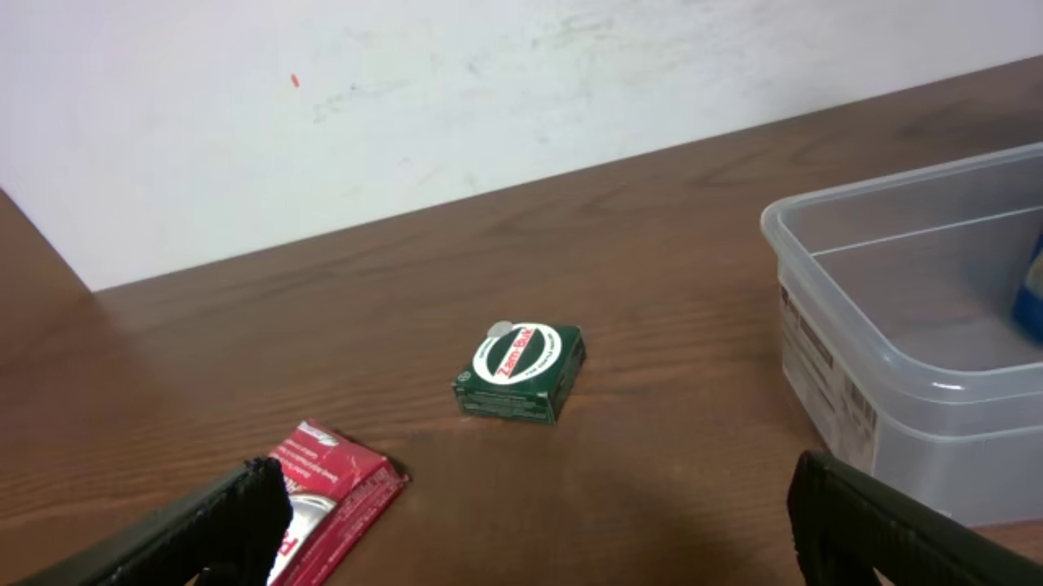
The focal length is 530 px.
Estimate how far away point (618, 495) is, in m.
0.264
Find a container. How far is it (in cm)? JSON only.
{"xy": [924, 375], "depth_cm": 17.0}
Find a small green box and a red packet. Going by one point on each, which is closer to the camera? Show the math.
Small green box: at (512, 384), depth ~ 30.9 cm
Red packet: at (346, 482), depth ~ 26.9 cm
Compare the depths: 26.9 < 30.9
Closer to the camera: red packet
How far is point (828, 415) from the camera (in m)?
0.244
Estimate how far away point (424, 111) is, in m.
0.561
